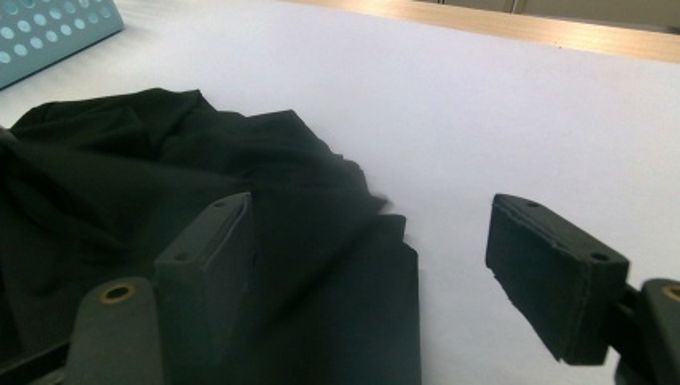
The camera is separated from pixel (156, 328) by 2.1 inches.
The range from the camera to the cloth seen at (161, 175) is 8.4 inches.
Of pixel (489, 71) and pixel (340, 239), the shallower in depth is pixel (340, 239).
